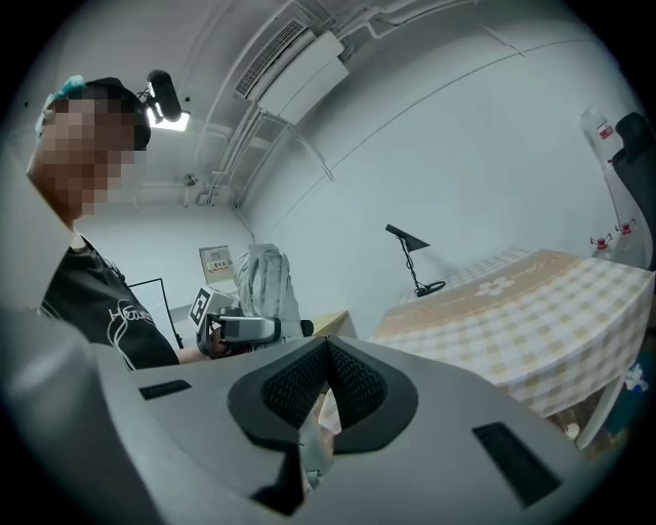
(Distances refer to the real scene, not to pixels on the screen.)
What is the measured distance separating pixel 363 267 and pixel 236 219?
2397mm

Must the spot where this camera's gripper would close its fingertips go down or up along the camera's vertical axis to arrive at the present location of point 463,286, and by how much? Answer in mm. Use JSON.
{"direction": "down", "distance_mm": 91}

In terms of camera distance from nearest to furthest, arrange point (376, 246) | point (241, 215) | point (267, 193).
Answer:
1. point (376, 246)
2. point (267, 193)
3. point (241, 215)

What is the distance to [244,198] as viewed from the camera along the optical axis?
2540 millimetres

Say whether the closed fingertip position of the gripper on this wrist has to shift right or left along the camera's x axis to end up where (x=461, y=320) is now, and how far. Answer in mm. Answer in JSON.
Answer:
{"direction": "right", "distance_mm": 497}

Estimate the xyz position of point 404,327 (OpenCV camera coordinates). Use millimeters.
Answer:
(353, 311, 640)

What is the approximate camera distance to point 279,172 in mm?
1989

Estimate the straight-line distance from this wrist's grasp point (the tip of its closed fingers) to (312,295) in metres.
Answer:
1.876

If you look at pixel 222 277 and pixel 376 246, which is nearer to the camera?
pixel 376 246

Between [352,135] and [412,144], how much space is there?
24.44 inches

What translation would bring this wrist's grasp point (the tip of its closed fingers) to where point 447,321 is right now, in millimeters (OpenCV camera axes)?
(472, 186, 385)

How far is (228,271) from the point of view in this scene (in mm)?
2115

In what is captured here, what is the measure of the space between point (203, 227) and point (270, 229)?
111.9cm

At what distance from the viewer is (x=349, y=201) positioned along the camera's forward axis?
1.462 meters

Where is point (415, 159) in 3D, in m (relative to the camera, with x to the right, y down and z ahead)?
(0.726, -0.835, 1.047)

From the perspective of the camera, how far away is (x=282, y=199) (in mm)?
2019

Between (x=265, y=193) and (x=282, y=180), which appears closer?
(x=282, y=180)

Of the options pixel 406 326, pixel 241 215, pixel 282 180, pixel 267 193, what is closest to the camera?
pixel 406 326

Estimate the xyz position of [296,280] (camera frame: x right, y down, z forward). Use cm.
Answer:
(-42.1, 27.4, 205.9)

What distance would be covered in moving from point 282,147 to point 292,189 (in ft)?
2.379

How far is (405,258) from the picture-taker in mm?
1233

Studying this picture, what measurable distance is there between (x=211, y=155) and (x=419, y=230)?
2751 mm

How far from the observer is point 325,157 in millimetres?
1540

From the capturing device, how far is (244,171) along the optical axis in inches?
85.27

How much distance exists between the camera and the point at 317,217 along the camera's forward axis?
1716mm

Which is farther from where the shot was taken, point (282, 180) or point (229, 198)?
point (229, 198)

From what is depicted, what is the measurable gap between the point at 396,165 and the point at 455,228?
2.331 ft
